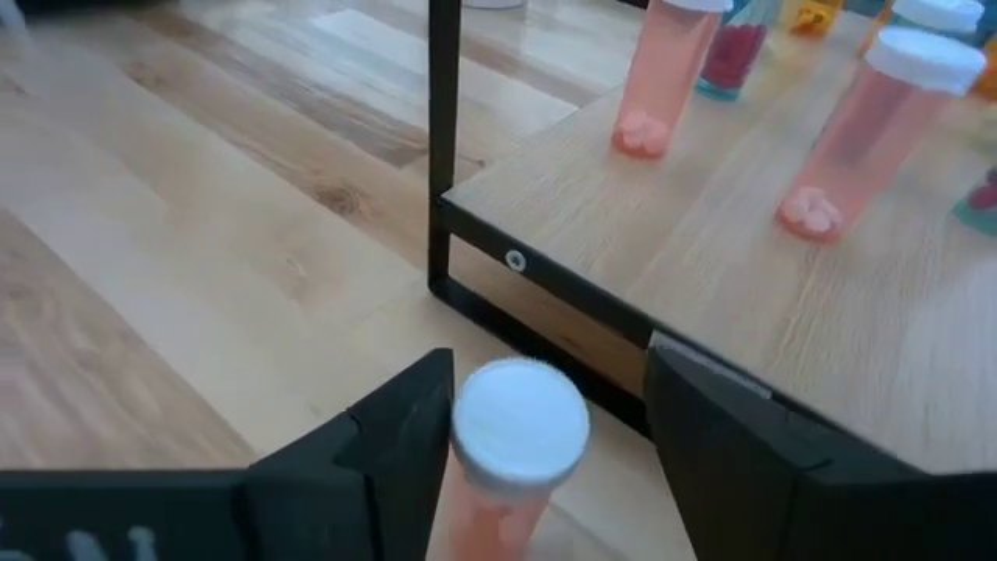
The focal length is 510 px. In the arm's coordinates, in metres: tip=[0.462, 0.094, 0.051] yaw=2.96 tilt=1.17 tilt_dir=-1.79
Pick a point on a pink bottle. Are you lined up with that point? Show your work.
Pink bottle: at (519, 452)
Where the gripper would land if it went straight down: (520, 494)
Gap right in the picture ≈ -0.008 m
Gap up in the picture ≈ -0.023 m, after correcting for the viewing angle (in raw pixels, the point is above the landing spot)
Picture right, in the arm's axes = (cos(yaw), sin(yaw)) = (cos(2.96), sin(2.96)) = (-0.984, 0.181)
Picture up, in the arm's axes = (-sin(yaw), cos(yaw)) = (-0.181, -0.984)
Move = gap right × picture right + gap up × picture up = -0.008 × (-0.984, 0.181) + (-0.023) × (-0.181, -0.984) = (0.012, 0.021) m
Goal = tip + move = (0.462, 0.094) + (0.012, 0.021) = (0.474, 0.115) m
Length of the move = √(0.012² + 0.021²) = 0.024 m
Lined up (within 0.02 m)? 0.024 ≥ 0.02, so no
